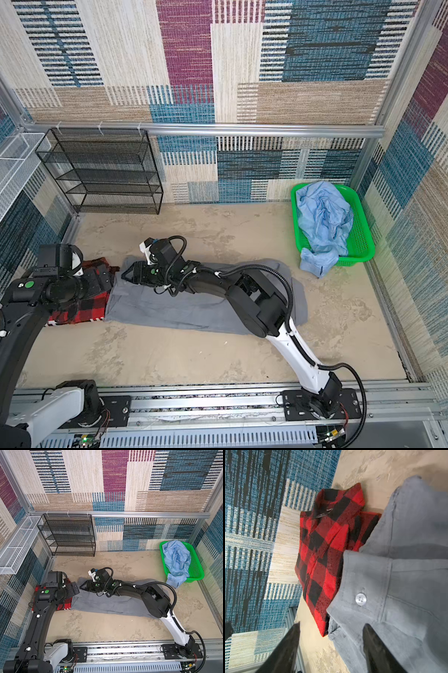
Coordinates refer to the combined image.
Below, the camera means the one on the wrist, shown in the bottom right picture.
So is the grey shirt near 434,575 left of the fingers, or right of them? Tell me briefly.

Measured against the claw, the grey shirt near 434,575 lies right.

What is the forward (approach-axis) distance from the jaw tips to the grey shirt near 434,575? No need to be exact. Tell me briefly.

The approach-axis offset between the TCP and the grey shirt near 434,575 is 2 centimetres.

